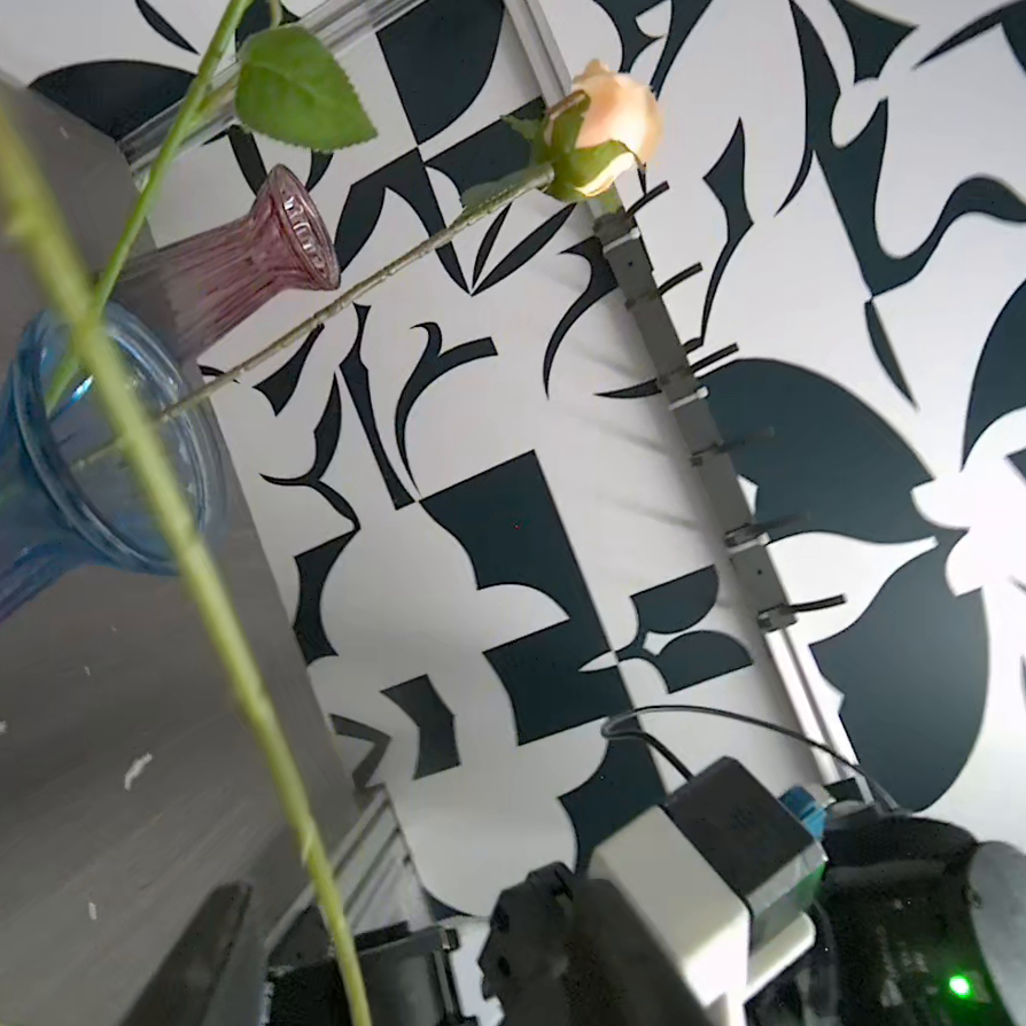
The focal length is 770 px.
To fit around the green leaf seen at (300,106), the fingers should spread 3.3 cm.
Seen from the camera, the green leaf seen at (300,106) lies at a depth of 23.1 cm.
